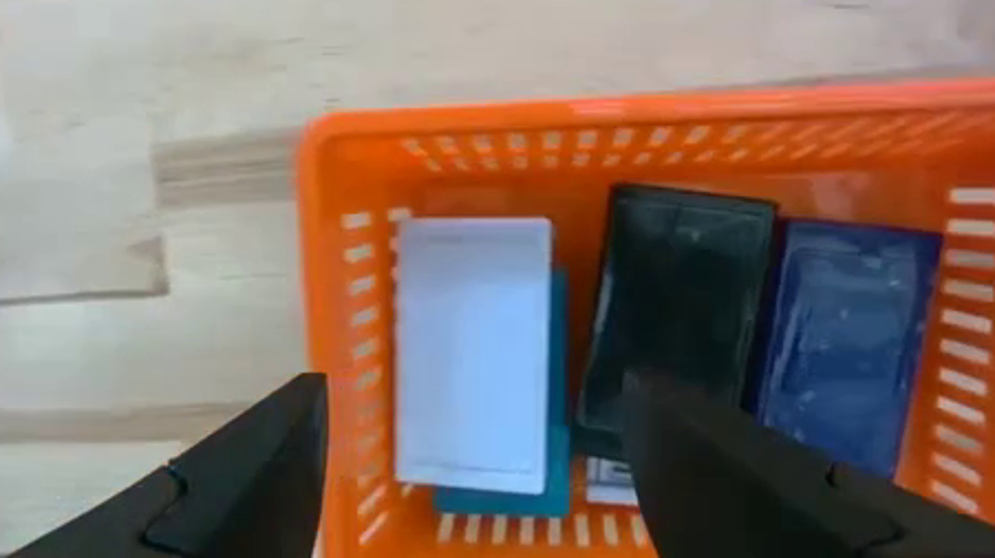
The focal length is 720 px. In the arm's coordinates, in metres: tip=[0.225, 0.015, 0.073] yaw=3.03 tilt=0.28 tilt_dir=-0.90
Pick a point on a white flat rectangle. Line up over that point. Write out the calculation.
White flat rectangle: pixel (473, 347)
Going straight down, the gripper lands at: (520, 337)
Offset right in the picture ≈ -0.010 m
Offset up in the picture ≈ -0.003 m
Picture right, in the arm's axes = (cos(yaw), sin(yaw)) = (cos(3.03), sin(3.03)) = (-0.994, 0.111)
Picture up, in the arm's axes = (-sin(yaw), cos(yaw)) = (-0.111, -0.994)
Move = offset right * picture right + offset up * picture up = -0.010 * (-0.994, 0.111) + (-0.003) * (-0.111, -0.994) = (0.010, 0.002) m
Target = tip + move = (0.225, 0.015) + (0.010, 0.002) = (0.235, 0.017) m
Distance to move = sqrt(0.010^2 + 0.002^2) = 0.010 m
Lined up already (within 0.02 m)? 0.010 < 0.02, so yes
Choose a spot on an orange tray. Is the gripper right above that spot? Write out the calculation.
Orange tray: pixel (345, 316)
Going straight down, the gripper lands at: (520, 337)
Offset right in the picture ≈ -0.035 m
Offset up in the picture ≈ 0.006 m
Picture right, in the arm's axes = (cos(yaw), sin(yaw)) = (cos(3.03), sin(3.03)) = (-0.994, 0.111)
Picture up, in the arm's axes = (-sin(yaw), cos(yaw)) = (-0.111, -0.994)
Move = offset right * picture right + offset up * picture up = -0.035 * (-0.994, 0.111) + 0.006 * (-0.111, -0.994) = (0.034, -0.010) m
Target = tip + move = (0.225, 0.015) + (0.034, -0.010) = (0.259, 0.005) m
Distance to move = sqrt(0.034^2 + (-0.010)^2) = 0.035 m
Lined up (within 0.02 m)? 0.035 >= 0.02, so no
